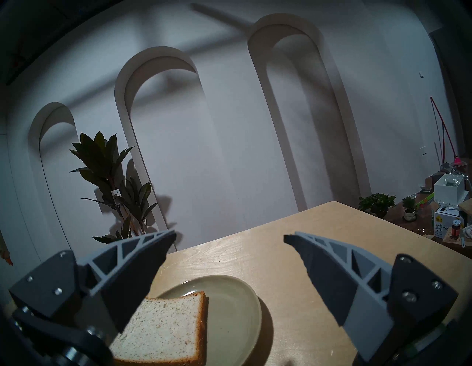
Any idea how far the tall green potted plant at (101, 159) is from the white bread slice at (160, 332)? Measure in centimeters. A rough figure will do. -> 151
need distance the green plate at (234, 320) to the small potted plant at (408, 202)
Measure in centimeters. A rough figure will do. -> 183
